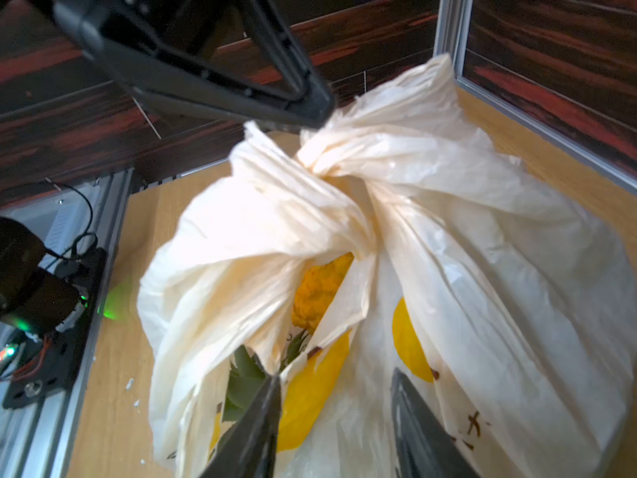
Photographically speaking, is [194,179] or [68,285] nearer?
[68,285]

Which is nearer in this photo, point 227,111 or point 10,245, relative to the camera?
point 227,111

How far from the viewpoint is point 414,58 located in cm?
60.5

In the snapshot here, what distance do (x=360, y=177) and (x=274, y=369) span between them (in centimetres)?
8.5

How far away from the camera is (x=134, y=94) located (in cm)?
11.6

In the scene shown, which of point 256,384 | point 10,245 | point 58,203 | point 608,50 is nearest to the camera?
point 256,384

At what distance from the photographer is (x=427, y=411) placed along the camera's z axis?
0.07 metres

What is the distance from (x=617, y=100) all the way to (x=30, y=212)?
1.02 meters

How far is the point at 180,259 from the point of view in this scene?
3.86 inches

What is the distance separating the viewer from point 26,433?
30.0 centimetres

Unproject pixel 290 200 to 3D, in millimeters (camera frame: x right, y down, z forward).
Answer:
(-10, -13, 94)

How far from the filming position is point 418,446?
0.06 metres

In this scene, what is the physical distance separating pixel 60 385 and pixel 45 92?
45.4cm

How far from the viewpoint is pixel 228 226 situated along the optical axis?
95 millimetres

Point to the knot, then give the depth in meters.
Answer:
(335, 165), 0.099 meters

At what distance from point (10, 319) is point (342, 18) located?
2.143ft

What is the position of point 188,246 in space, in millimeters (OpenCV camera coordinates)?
(-46, 3, 98)

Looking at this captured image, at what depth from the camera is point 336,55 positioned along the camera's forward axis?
0.56 m
